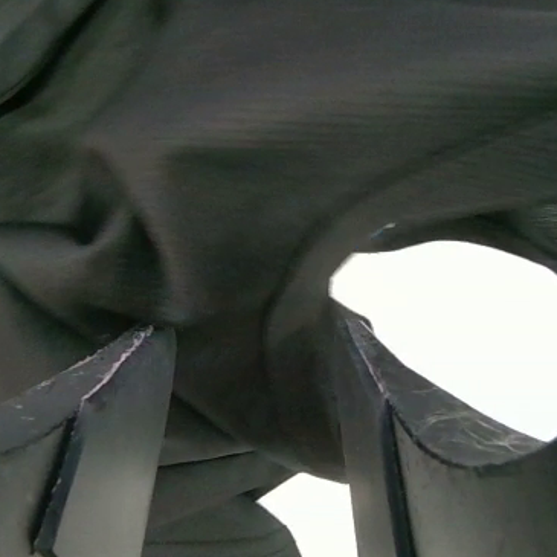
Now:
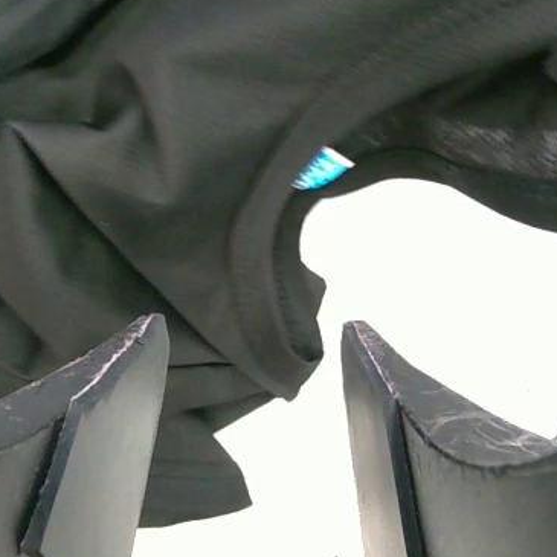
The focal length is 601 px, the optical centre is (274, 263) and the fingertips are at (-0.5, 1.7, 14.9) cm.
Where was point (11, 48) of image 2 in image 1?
out of view
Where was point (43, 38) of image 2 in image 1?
[5, 84]
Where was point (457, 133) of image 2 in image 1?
out of view
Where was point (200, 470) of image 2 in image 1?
[248, 548]
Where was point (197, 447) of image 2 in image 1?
[243, 524]
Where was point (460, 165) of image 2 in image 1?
out of view
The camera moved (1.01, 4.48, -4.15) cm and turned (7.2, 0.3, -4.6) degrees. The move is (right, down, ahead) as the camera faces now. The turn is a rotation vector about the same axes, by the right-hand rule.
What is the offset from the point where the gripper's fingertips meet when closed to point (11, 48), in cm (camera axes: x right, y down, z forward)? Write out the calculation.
In image 1: out of view, so can't triangulate
Depth by eye ≈ 20.8 cm
Right of the camera = (x − centre x) × depth / focal length = (11 − 274) × 20.8 / 601 = -9.1 cm
Down from the camera = (y − centre y) × depth / focal length = (48 − 263) × 20.8 / 601 = -7.4 cm
From the fingertips = (right, down, depth) − fingertips = (-9.1, -7.4, 20.8) − (-0.5, 1.7, 14.9) = (-8.6, -9.1, 5.9) cm
If I closed now, would that point be between the fingertips? no
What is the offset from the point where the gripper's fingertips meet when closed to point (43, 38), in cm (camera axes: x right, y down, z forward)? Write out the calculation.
In image 1: (5, 84)
Lens distortion: small
Corrected for the turn = (5, 84) rotated by (-7.2, -0.3, 4.6) degrees = (21, 143)
Parallax in y = 143 − 38 = 105 px
Pixels from centre = 143 − 263 = -120 px
Depth = (focal length × move down − pixels from centre × move ahead) / parallax = (601 × 4.48 − (-120) × (-4.15)) / 105 = (2692.48 − 498) / 105 = 2194.48 / 105 = 20.9 cm
Right of the camera = (x − centre x) × depth / focal length = (43 − 274) × 20.9 / 601 = -8.0 cm
Down from the camera = (y − centre y) × depth / focal length = (38 − 263) × 20.9 / 601 = -7.8 cm
From the fingertips = (right, down, depth) − fingertips = (-8.0, -7.8, 20.9) − (-0.5, 1.7, 14.9) = (-7.5, -9.5, 6.0) cm
If I closed now, would that point be between the fingertips? no
